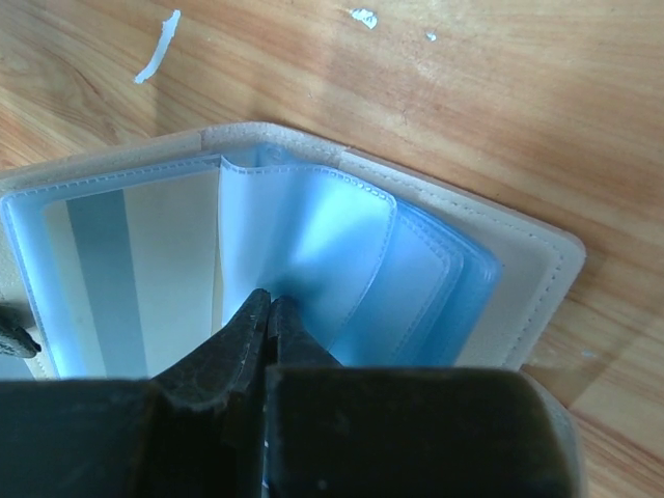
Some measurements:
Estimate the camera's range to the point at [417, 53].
approximately 9.6 cm
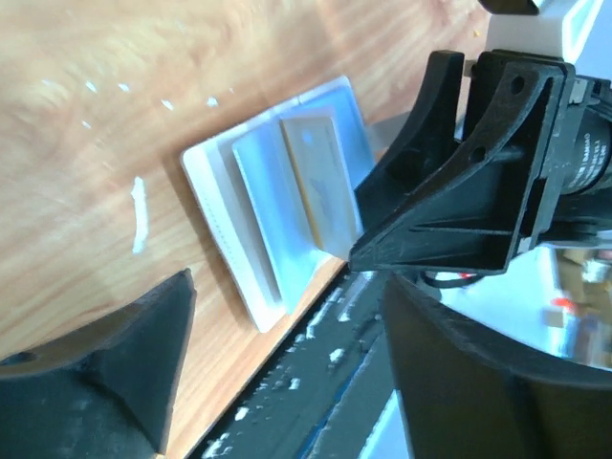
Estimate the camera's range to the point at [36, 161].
approximately 15.1 cm
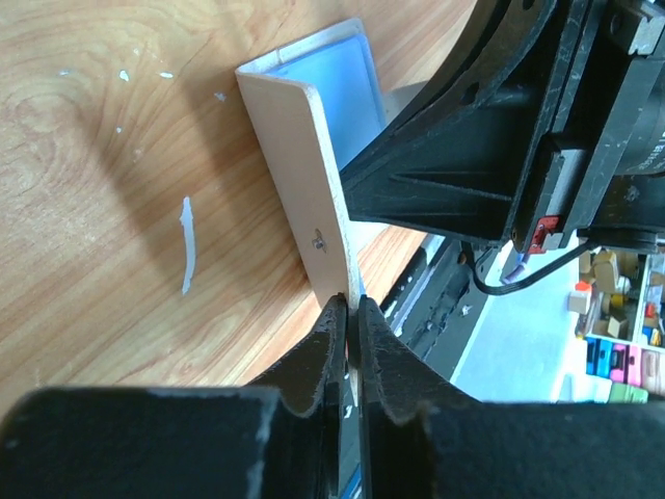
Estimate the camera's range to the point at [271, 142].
approximately 16.4 cm
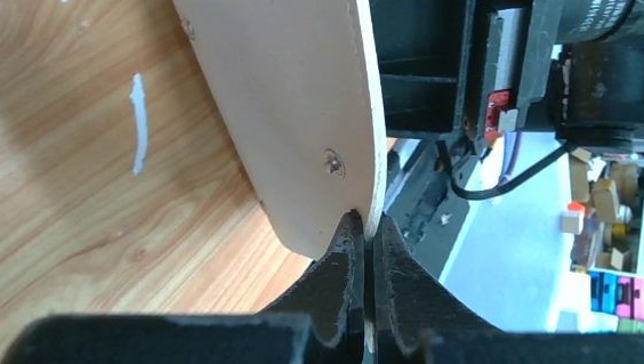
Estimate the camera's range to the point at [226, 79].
approximately 16.3 cm
